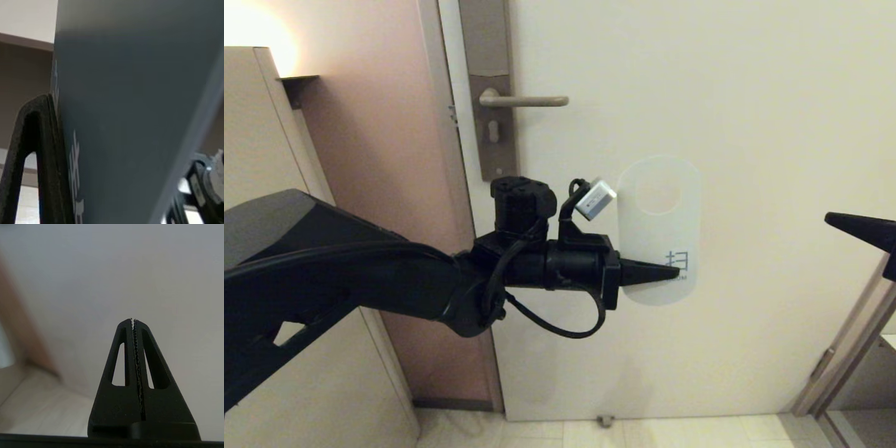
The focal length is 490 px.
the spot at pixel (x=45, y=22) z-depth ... 37 inches.
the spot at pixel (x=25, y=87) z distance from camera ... 51 inches.
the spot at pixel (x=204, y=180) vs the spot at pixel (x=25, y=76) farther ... The spot at pixel (x=25, y=76).
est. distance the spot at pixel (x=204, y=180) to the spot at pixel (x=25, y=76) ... 34 inches.
